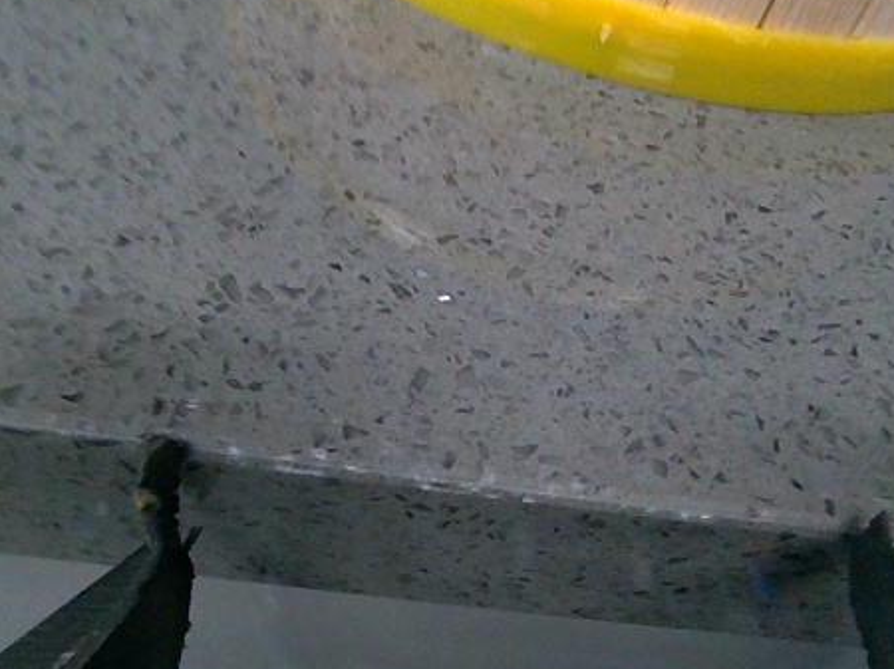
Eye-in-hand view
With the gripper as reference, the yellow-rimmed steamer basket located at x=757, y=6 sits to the right.
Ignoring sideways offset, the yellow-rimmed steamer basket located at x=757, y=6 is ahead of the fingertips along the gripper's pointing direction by 3 in.
